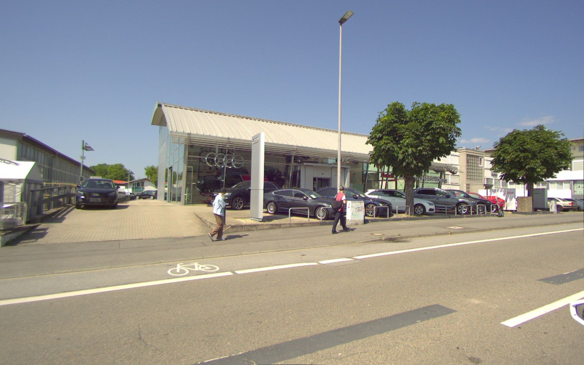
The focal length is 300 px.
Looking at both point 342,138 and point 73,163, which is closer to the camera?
point 342,138

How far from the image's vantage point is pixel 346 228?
38.7ft

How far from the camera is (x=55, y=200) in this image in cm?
1648

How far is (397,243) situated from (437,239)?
177cm

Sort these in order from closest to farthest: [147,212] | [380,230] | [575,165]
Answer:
[380,230]
[147,212]
[575,165]

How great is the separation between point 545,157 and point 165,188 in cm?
3071

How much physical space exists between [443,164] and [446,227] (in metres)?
19.2

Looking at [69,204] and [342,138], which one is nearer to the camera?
[69,204]

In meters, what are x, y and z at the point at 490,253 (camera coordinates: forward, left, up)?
(7.38, -4.85, -1.62)

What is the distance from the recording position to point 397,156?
1559cm

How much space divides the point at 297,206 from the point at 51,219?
980 cm

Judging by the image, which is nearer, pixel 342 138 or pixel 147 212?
pixel 147 212

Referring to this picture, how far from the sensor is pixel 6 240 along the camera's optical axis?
27.8ft

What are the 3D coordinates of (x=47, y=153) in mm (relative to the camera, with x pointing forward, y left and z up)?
(24575, 20229, 2437)

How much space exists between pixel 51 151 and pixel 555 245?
3188 centimetres

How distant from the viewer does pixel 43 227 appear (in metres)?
10.5

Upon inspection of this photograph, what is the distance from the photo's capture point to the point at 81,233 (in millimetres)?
9951

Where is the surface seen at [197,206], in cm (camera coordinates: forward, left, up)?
(1699, 550, -121)

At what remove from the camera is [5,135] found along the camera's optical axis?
58.4ft

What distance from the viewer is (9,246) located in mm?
7989

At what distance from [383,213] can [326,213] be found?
4069 mm

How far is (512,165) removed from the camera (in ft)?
77.1

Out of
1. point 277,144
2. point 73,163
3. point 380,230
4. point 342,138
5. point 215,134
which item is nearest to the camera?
point 380,230
